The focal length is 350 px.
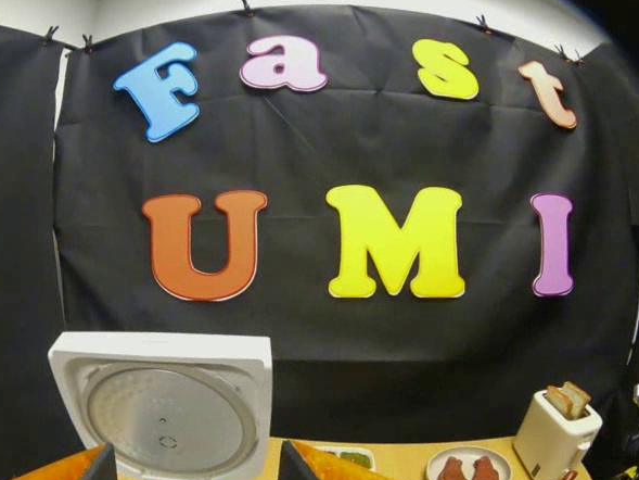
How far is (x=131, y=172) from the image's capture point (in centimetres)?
77.6

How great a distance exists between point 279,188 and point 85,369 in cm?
63.1

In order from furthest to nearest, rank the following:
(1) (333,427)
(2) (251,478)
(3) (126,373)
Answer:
(1) (333,427), (2) (251,478), (3) (126,373)

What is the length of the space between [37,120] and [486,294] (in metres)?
1.275

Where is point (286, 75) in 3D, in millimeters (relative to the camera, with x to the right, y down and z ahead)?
(-47, -489, 817)

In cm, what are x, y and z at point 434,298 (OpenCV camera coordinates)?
(28.2, 14.2, 79.2)

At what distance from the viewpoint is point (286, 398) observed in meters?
0.730

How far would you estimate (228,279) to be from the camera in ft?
2.544

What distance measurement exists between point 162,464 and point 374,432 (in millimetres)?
621

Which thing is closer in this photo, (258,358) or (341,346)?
(258,358)

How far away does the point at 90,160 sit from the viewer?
76.2 cm

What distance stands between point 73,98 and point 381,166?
88.3 cm

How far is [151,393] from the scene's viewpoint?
0.266 meters

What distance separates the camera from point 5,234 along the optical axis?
56.4cm

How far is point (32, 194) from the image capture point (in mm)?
647

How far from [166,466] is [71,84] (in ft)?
3.720

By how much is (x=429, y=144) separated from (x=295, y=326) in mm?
599

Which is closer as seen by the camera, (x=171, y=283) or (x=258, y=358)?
(x=258, y=358)

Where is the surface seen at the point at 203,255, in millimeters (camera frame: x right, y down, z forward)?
(-270, 39, 777)

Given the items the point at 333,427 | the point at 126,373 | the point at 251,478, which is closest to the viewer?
the point at 126,373

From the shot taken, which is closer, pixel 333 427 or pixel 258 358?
pixel 258 358

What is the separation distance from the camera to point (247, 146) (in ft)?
2.652

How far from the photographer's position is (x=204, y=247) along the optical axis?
780 mm
